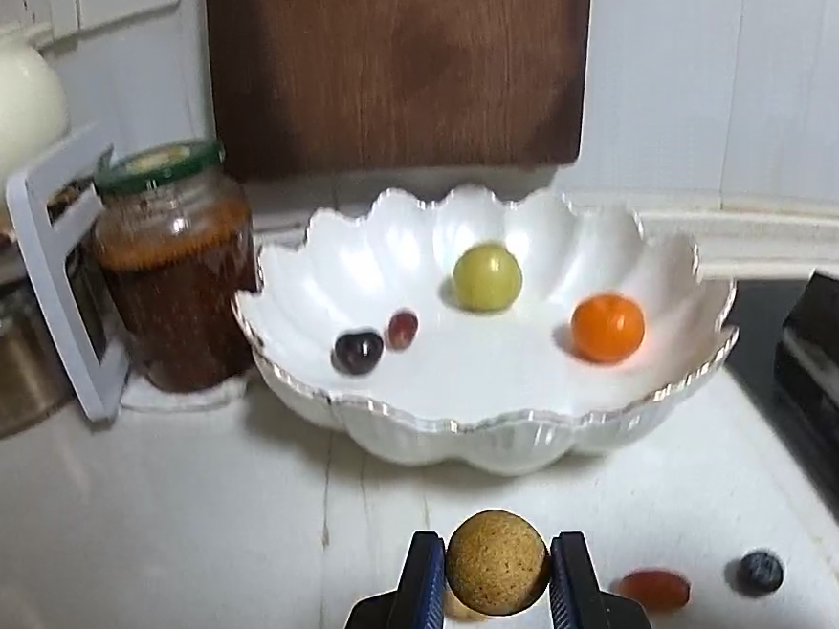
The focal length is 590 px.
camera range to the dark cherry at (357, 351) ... 33.5 cm.
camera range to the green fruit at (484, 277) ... 38.7 cm.
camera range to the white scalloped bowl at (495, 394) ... 33.6 cm.
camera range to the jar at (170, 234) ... 27.8 cm.
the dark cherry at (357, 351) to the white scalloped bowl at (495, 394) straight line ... 8.4 cm.
